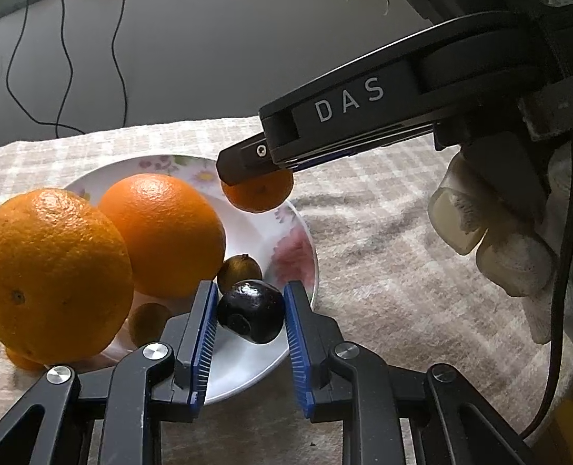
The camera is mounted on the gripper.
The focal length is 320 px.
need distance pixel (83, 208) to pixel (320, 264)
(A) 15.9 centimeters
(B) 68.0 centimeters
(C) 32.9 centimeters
(A) 15.9 centimeters

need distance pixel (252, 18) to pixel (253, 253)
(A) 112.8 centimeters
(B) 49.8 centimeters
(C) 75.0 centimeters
(B) 49.8 centimeters

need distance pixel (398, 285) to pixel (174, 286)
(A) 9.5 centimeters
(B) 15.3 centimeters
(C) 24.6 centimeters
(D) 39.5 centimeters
(B) 15.3 centimeters

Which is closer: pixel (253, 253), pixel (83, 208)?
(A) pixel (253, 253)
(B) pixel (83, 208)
(B) pixel (83, 208)

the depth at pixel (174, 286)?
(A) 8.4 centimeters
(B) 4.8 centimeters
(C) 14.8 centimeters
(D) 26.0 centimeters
(C) 14.8 centimeters

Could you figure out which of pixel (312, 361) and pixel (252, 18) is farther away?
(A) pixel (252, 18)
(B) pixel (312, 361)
(A) pixel (252, 18)

